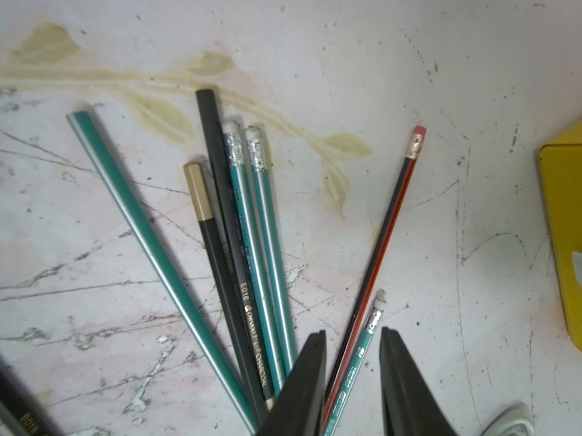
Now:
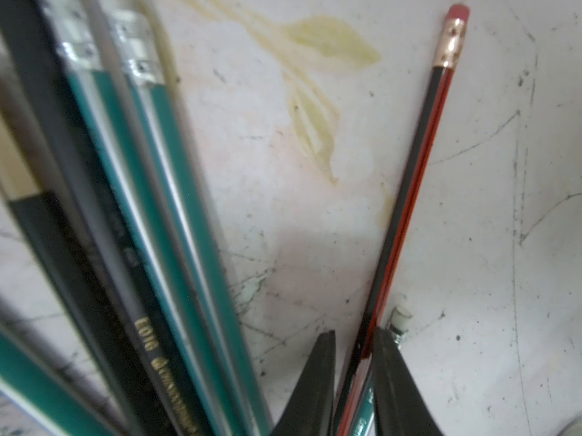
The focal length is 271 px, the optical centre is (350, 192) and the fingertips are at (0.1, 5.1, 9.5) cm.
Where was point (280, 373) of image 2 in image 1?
[304, 328]
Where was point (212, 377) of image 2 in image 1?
[271, 321]
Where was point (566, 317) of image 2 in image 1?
[500, 321]
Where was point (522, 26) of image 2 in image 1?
[459, 131]
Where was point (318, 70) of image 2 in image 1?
[339, 159]
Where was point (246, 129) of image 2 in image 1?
[300, 188]
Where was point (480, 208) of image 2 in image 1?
[433, 238]
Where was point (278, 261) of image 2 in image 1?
[310, 260]
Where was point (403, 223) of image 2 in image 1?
[384, 244]
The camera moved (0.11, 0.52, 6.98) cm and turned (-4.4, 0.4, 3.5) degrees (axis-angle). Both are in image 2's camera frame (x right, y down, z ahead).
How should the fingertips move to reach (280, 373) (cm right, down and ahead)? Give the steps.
Same point in image 1: (304, 328)
Lens distortion: small
Corrected for the turn = (304, 328) rotated by (4.4, -0.4, -3.5) degrees = (311, 305)
Shift in y = 305 - 373 = -68 px
Pixels from centre = 305 - 192 = 113 px
Depth = (focal length · move down - pixels from centre · move ahead) / shift = (271 · 0.52 - 113 · 6.98) / (-68) = (140.92 - 788.74) / (-68) = -647.82 / (-68) = 9.5 cm
Right of the camera ≈ -2.5 cm
Down from the camera ≈ 6.0 cm
From the fingertips = (right, down, depth) - fingertips = (-2.5, 6.0, 9.5) - (0.1, 5.1, 9.5) = (-2.6, 0.9, 0.0) cm
Between the fingers? maybe
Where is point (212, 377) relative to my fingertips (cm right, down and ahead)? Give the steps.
Same point in image 1: (271, 321)
Lens distortion: small
Corrected for the turn = (271, 321) rotated by (4.4, -0.4, -3.5) degrees = (279, 301)
Shift in y = 301 - 377 = -76 px
Pixels from centre = 301 - 192 = 109 px
Depth = (focal length · move down - pixels from centre · move ahead) / shift = (271 · 0.52 - 109 · 6.98) / (-76) = (140.92 - 760.82) / (-76) = -619.9 / (-76) = 8.2 cm
Right of the camera ≈ -4.2 cm
Down from the camera ≈ 5.2 cm
From the fingertips = (right, down, depth) - fingertips = (-4.2, 5.2, 8.2) - (0.1, 5.1, 9.5) = (-4.3, 0.1, -1.3) cm
Between the fingers? maybe
